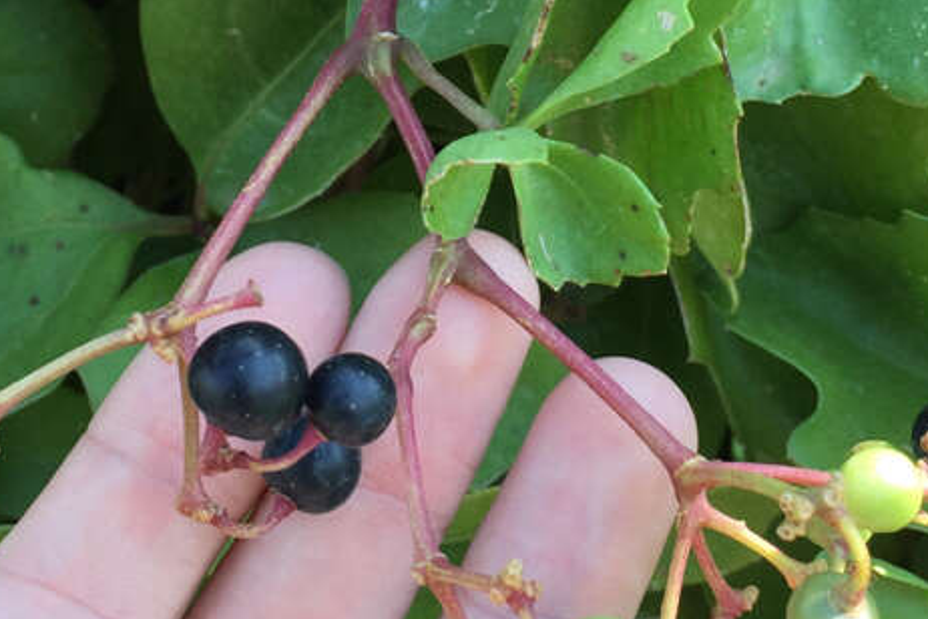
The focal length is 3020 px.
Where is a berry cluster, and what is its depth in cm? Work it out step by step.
Location: (294, 408)
Endpoints: (197, 346), (360, 455)
Size in the image = √((360 − 197)² + (455 − 346)²) = 196 px
True size ≈ 1.6 cm
Depth = focal length × true size ÷ size in the image = 3020 × 1.6 ÷ 196 = 24.7 cm
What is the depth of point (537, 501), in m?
0.295
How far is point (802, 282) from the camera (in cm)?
29.8
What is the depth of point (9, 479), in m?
0.323
